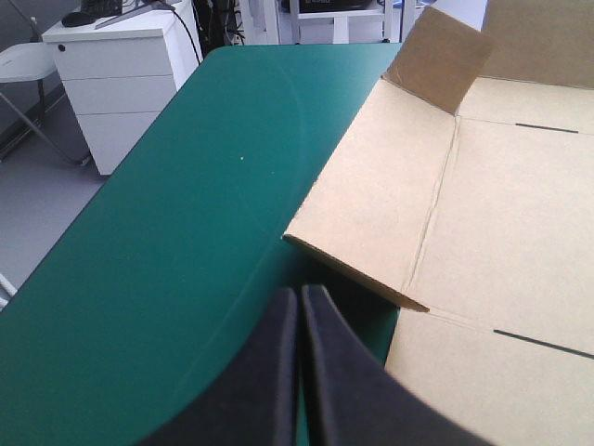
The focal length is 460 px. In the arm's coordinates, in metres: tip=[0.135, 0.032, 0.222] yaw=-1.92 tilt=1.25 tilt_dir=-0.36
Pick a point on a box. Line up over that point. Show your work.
Box: pixel (450, 200)
Spot straight below the gripper: below the image
Error right in the image: about 0.143 m
Error up in the image: about 0.242 m
Image right, in the arm's axes = (cos(yaw), sin(yaw)) = (cos(-1.92), sin(-1.92)) = (-0.342, -0.940)
Image up, in the arm's axes = (-sin(yaw), cos(yaw)) = (0.940, -0.342)
Move = error right * image right + error up * image up = 0.143 * (-0.342, -0.940) + 0.242 * (0.940, -0.342) = (0.179, -0.217) m
New position = tip + move = (0.135, 0.032) + (0.179, -0.217) = (0.314, -0.185) m
Length of the move = sqrt(0.179^2 + (-0.217)^2) = 0.281 m
Lined up to begin with (within 0.02 m)? 0.281 >= 0.02, so no
